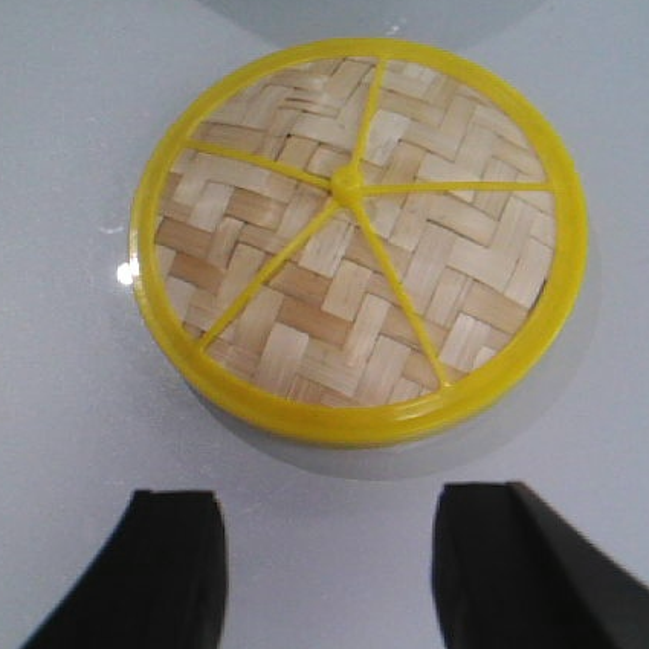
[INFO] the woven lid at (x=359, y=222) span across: 22.0 centimeters.
